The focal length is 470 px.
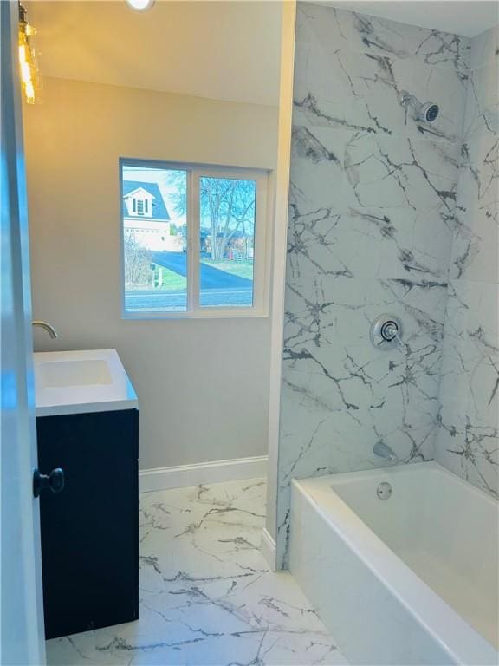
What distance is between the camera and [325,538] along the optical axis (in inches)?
72.7

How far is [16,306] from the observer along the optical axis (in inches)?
36.4

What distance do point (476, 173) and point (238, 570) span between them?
211 cm

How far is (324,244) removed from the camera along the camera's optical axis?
2.01m

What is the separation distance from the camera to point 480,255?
2.07m

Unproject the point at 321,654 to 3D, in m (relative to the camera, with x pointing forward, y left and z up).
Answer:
(1.75, -0.27, -1.20)

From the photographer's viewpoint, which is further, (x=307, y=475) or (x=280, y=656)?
(x=307, y=475)

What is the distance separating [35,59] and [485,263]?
6.88 feet

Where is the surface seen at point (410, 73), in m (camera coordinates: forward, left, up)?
(2.01, -0.69, 1.11)

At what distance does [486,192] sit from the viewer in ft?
6.62

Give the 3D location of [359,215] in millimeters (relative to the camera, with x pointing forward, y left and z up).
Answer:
(2039, -478, 512)

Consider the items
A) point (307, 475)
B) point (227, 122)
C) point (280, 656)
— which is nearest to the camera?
point (280, 656)

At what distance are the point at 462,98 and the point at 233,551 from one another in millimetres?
2400

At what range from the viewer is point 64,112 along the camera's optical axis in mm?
2395

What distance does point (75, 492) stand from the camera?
1716mm

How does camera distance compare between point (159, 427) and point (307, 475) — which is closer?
point (307, 475)

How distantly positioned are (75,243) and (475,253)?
6.56 ft

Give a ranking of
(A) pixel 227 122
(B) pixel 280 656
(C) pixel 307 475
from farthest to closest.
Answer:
(A) pixel 227 122
(C) pixel 307 475
(B) pixel 280 656

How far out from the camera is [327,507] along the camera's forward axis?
191 centimetres

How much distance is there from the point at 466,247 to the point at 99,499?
1.89 m

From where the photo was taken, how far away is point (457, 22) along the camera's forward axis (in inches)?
76.2

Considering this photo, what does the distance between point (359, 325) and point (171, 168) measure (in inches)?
57.3

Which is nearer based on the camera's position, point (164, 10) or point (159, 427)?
point (164, 10)
